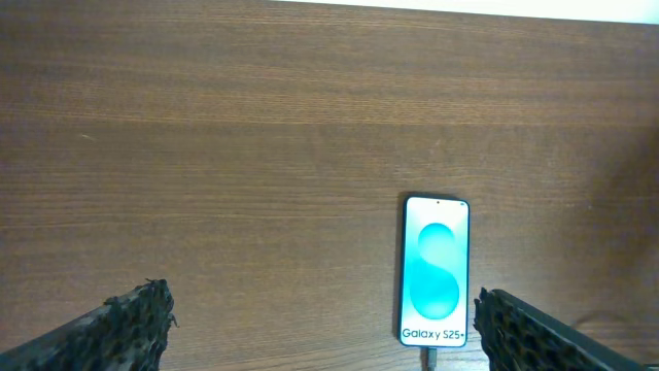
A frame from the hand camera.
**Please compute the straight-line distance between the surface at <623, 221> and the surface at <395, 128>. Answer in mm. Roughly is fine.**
Approximately 313 mm

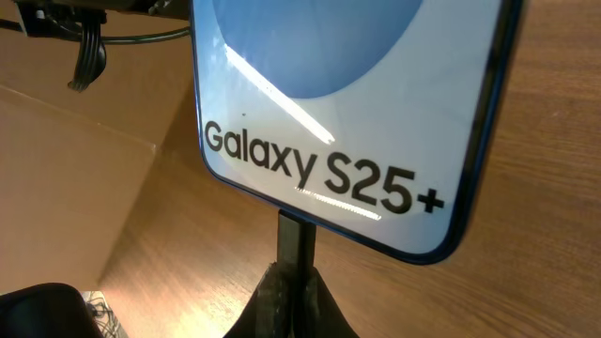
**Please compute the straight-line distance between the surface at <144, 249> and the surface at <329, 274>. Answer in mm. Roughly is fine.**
Approximately 492 mm

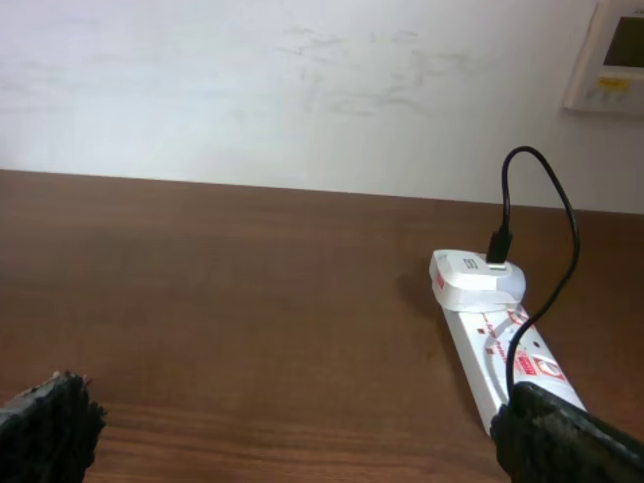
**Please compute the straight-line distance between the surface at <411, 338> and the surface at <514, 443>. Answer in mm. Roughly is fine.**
Approximately 283 mm

